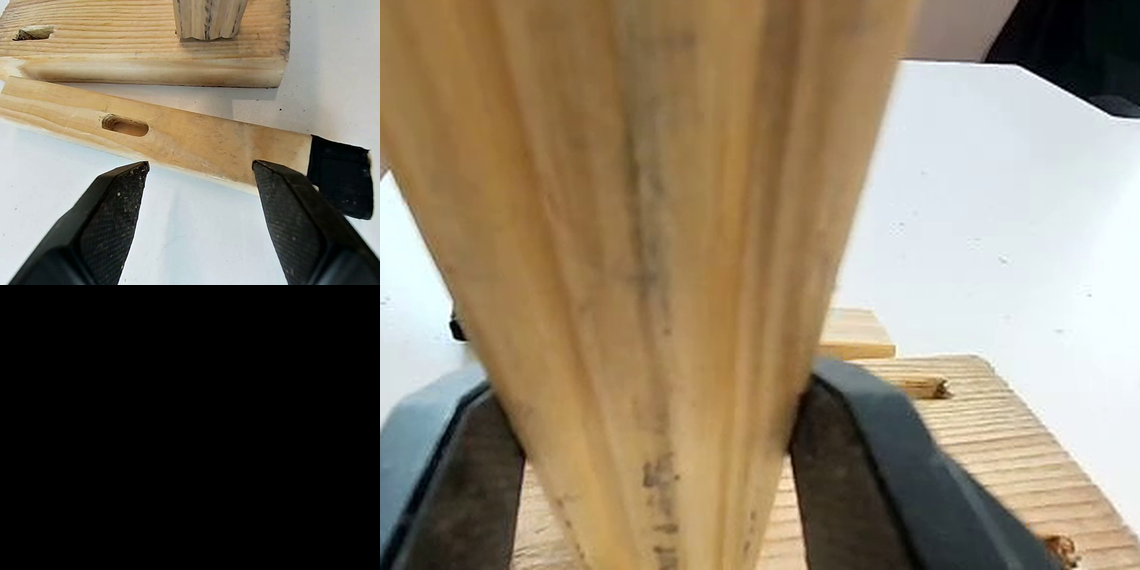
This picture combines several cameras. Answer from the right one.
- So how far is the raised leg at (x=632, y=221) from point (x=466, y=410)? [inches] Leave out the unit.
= 1.4
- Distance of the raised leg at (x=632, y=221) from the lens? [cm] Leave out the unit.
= 5.7
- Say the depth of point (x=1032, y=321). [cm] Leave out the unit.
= 37.8
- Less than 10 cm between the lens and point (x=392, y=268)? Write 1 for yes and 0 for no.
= 0
